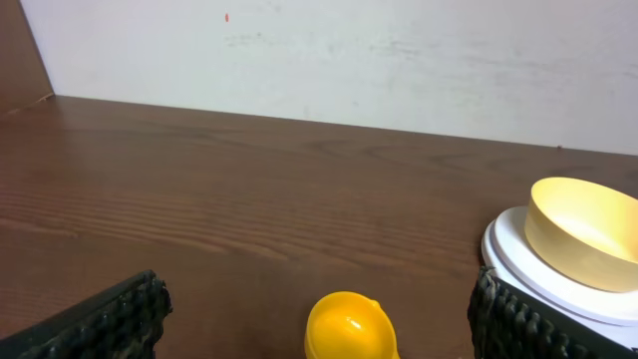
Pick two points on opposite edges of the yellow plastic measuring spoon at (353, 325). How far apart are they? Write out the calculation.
Physical size ≈ 6.2 cm
Opposite edges: (307, 325), (392, 325)
Size in pixels = 392 - 307 = 85 px
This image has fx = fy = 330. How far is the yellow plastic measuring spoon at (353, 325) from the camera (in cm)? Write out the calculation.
Depth = focal length × physical size / size in pixels = 330 × 6.2 / 85 = 24.1 cm
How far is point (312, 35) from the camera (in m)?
0.534
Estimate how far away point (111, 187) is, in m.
0.390
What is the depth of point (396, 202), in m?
0.415
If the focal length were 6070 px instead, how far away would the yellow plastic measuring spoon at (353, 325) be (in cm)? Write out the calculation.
Depth = focal length × physical size / size in pixels = 6070 × 6.2 / 85 = 442.8 cm
